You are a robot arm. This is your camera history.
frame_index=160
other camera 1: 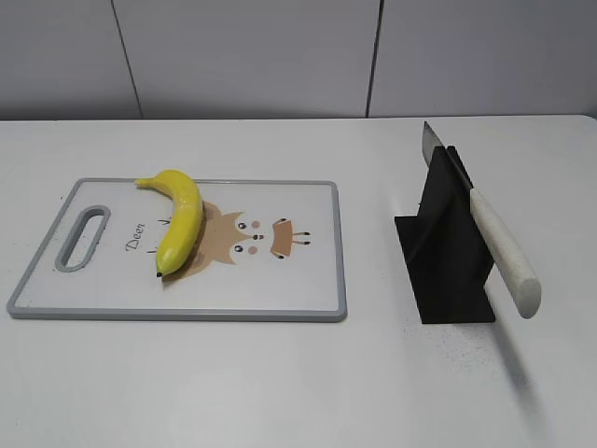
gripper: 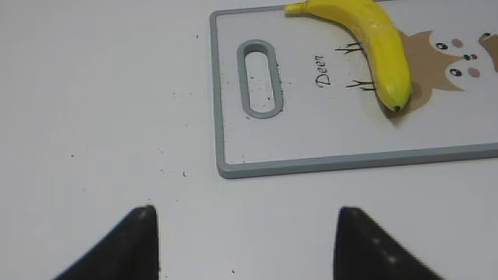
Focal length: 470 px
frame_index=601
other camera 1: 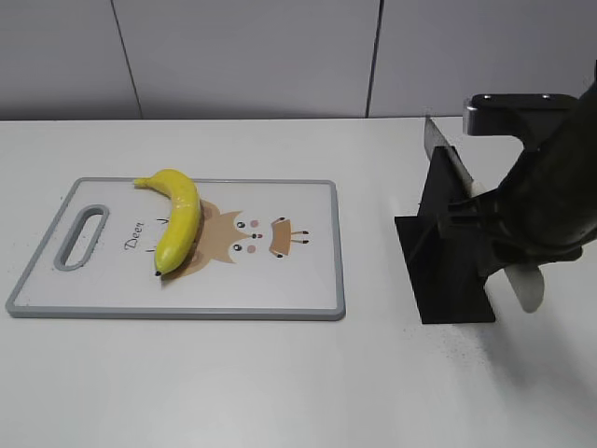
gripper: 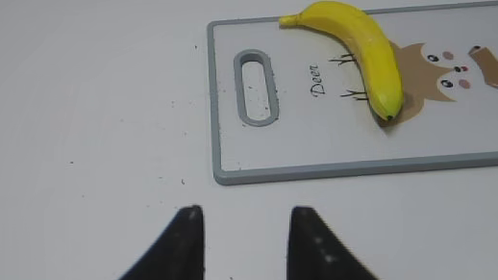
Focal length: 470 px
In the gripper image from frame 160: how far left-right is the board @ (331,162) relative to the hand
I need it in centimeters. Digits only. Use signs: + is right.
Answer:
+7.6
